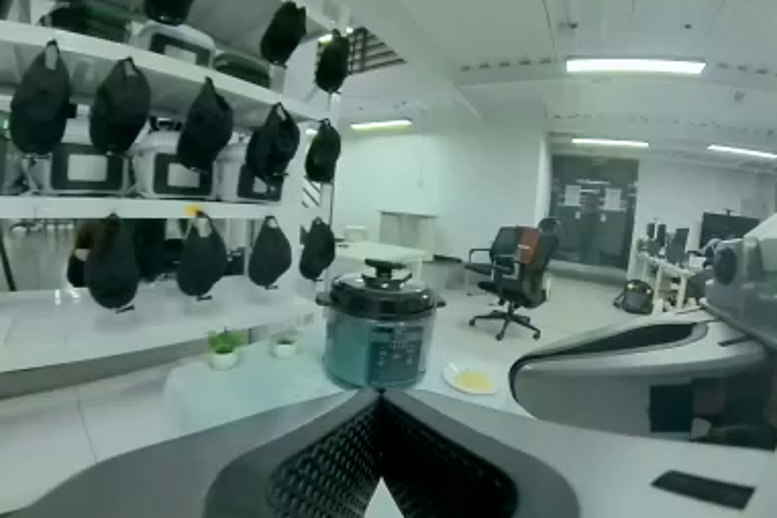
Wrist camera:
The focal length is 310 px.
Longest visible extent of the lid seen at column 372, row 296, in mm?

About 218 mm, I think.

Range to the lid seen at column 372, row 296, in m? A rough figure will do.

It's roughly 0.62 m from the lens.

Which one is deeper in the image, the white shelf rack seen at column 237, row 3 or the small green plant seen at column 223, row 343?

The white shelf rack, by depth.

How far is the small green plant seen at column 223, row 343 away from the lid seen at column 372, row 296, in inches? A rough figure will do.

Approximately 14 in.

